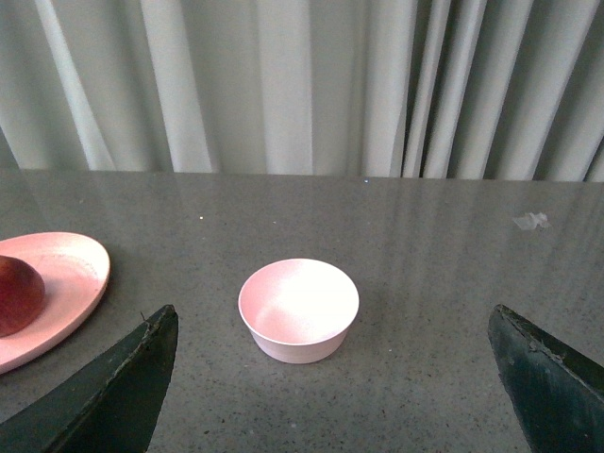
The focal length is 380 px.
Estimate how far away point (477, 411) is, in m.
0.32
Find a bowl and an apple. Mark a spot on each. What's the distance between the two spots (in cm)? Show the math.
Bowl: pixel (298, 302), depth ≈ 39.6 cm
Apple: pixel (22, 283), depth ≈ 37.2 cm
Gap across the image ≈ 27.7 cm
Depth gap = 39.6 − 37.2 = 2.4 cm
Distance = √(gap across the image² + depth gap²) = √(27.7² + 2.4²) = 27.8 cm
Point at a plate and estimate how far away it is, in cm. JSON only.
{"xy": [70, 260], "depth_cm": 46.6}
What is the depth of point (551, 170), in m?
0.68
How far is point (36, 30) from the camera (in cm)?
61.8
